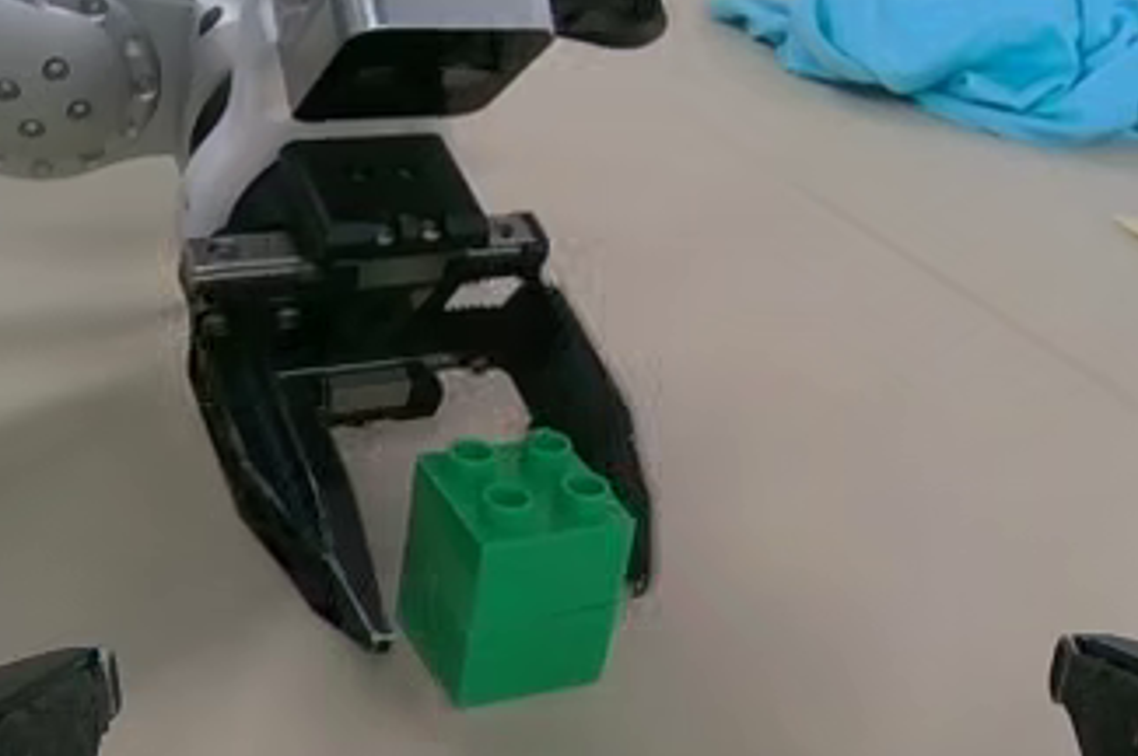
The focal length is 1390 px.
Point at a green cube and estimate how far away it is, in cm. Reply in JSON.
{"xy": [516, 565], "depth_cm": 23.9}
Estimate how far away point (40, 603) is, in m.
0.261
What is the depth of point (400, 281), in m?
0.274
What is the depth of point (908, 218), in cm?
54.4
